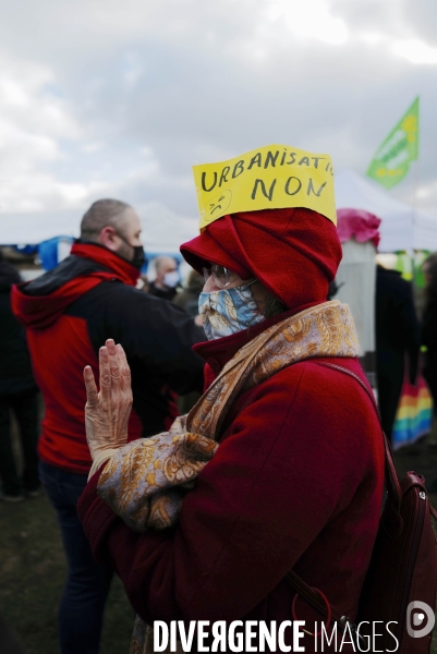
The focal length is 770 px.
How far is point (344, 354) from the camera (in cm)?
145.7
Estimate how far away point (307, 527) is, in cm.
130.1
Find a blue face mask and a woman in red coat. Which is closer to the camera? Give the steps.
Blue face mask: at (228, 311), depth ~ 155.6 cm
Woman in red coat: at (245, 444), depth ~ 132.5 cm
Compare the depths: 132.5 < 155.6
Answer: woman in red coat
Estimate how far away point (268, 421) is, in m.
1.32
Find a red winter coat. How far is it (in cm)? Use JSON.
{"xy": [262, 505], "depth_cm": 129.8}
